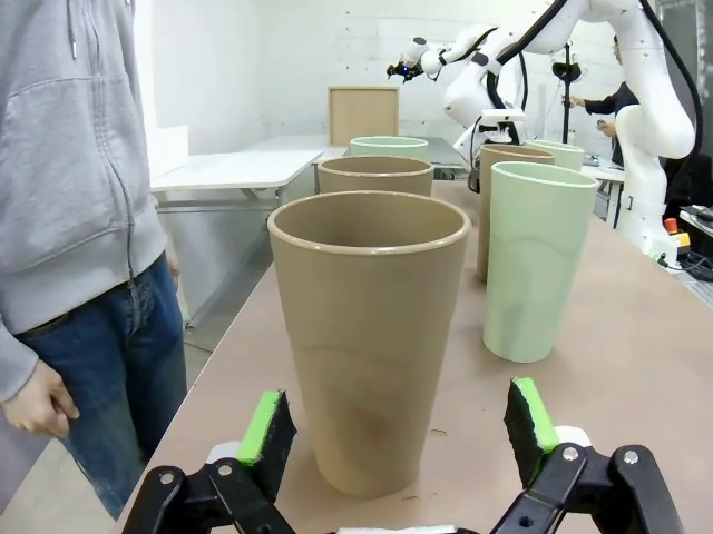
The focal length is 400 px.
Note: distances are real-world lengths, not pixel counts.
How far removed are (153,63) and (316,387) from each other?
193.2 centimetres

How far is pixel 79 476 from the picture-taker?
42.88 inches

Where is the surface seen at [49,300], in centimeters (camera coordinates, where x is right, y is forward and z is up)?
(-35.3, 36.7, -3.0)

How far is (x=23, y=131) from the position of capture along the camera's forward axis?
0.955 feet

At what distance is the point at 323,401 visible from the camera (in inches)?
6.95

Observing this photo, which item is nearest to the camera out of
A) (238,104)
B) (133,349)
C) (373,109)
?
(133,349)

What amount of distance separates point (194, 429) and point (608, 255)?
60.8 centimetres

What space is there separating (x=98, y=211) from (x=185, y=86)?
1.842 metres

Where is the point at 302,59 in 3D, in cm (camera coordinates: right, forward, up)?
(-49.5, 325.4, 192.9)

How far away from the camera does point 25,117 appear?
0.287m

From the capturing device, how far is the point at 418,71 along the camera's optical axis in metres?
1.873

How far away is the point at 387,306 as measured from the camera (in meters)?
0.145

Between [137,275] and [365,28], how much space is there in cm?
349.9

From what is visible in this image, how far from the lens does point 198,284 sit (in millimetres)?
2231

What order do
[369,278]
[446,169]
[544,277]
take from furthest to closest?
[446,169], [544,277], [369,278]

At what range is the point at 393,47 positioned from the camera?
128.72 inches

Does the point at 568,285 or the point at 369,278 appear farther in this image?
the point at 568,285

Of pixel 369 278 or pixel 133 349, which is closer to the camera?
pixel 369 278

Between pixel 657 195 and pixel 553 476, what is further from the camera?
pixel 657 195

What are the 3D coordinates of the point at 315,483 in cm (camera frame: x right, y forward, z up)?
(-2.5, 22.0, -12.6)

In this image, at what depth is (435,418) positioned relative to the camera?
0.272 m

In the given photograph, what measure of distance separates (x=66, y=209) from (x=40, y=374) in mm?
188

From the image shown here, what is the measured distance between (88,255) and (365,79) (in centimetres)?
348.3
